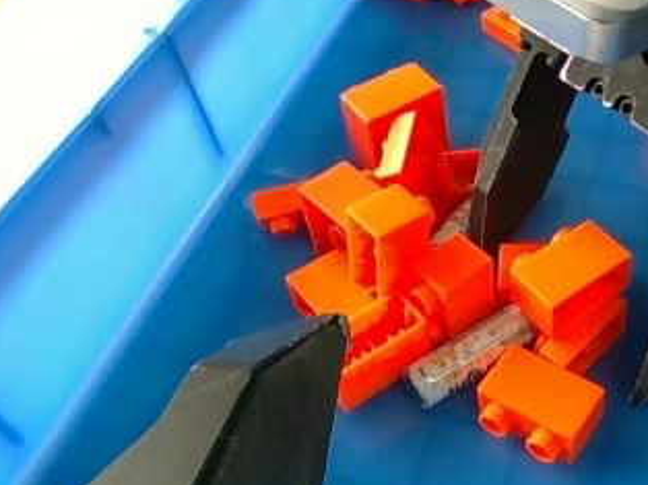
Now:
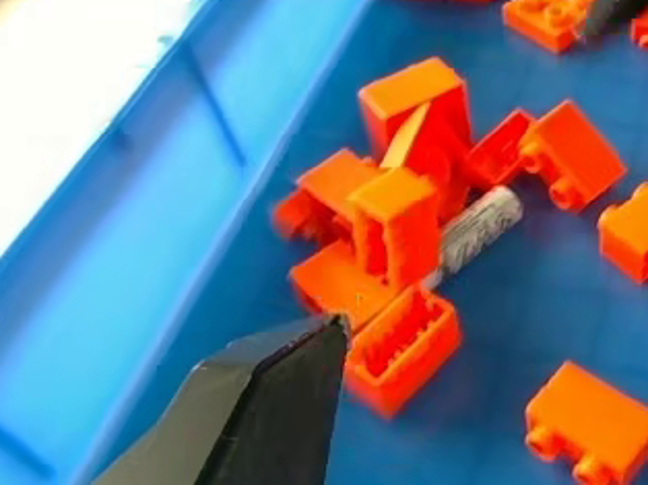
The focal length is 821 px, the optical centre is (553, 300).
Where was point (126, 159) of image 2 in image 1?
[106, 145]
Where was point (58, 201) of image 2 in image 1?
[39, 181]
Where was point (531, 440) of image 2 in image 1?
[484, 418]
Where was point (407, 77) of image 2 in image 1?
[387, 81]
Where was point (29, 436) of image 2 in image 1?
[2, 403]
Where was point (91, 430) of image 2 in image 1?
[62, 401]
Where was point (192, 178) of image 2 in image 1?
[171, 166]
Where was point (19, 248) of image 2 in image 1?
out of view
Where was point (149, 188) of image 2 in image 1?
[128, 173]
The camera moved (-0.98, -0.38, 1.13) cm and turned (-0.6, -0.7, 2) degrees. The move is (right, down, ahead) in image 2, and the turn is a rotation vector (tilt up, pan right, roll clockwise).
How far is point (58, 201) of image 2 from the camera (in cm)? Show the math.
Same point in image 1: (39, 181)
Lens distortion: too large to triangulate
Depth ~ 19.4 cm
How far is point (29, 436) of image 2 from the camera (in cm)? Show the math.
Same point in image 1: (2, 403)
Lens distortion: too large to triangulate
Depth ~ 19.3 cm
